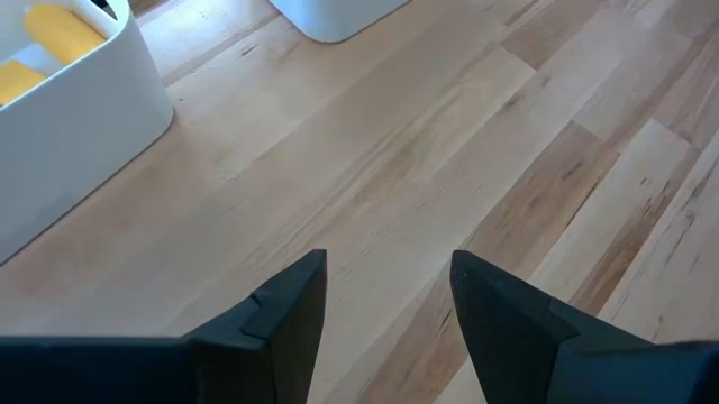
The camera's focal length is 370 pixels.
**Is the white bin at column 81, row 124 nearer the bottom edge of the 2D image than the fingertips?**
no

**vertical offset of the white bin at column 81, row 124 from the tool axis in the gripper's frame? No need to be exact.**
3 centimeters up

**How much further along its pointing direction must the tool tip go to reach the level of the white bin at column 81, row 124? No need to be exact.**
9 centimeters

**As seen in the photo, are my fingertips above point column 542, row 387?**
yes

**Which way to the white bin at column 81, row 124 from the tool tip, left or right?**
left

